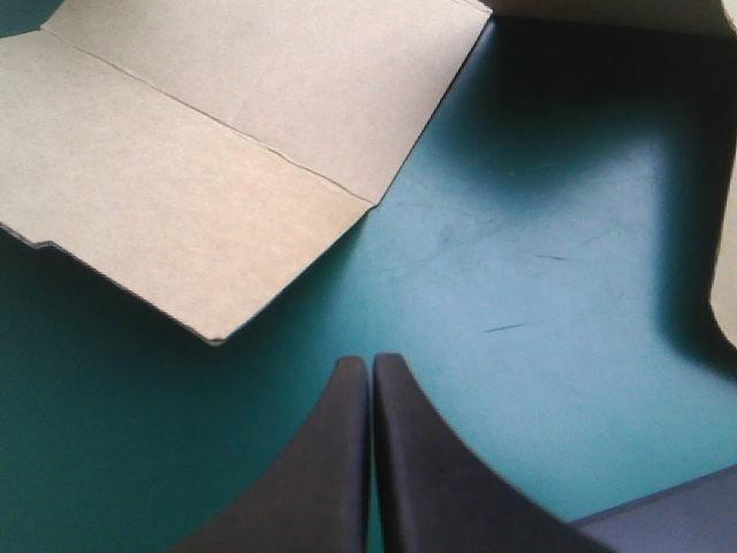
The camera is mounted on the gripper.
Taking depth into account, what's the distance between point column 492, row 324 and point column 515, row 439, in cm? 4.1
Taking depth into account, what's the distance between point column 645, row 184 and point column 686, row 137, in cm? 2.6
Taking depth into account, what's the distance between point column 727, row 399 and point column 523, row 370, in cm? 7.0
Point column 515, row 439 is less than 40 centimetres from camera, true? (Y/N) Y
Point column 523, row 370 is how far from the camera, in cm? 20.9
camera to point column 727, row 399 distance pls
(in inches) 7.9
